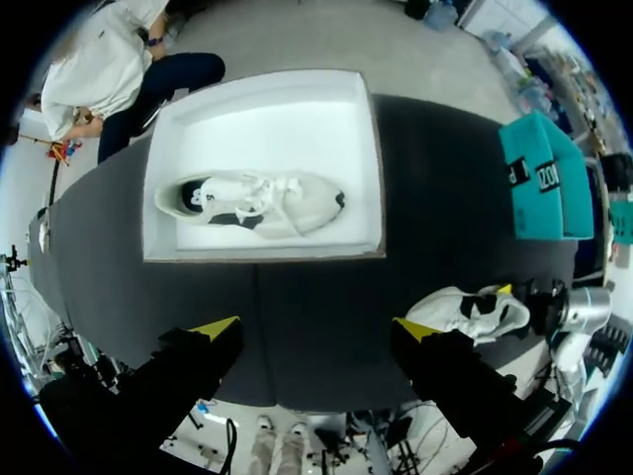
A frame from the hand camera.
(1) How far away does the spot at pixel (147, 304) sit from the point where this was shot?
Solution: roughly 14.6 in
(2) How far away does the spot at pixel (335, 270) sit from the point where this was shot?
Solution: roughly 14.0 in
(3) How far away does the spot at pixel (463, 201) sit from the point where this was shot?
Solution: roughly 13.6 in
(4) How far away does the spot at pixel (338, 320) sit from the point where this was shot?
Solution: roughly 14.2 in
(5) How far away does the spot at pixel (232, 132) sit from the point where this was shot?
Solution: roughly 13.5 in
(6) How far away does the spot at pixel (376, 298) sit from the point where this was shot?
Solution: roughly 14.1 in
